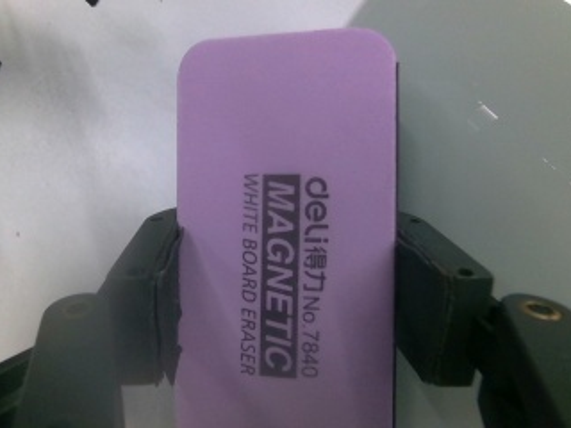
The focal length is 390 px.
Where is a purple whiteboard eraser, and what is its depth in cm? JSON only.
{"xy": [286, 95], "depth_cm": 7.9}
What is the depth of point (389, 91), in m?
0.076
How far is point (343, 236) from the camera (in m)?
0.076
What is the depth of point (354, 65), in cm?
7.7
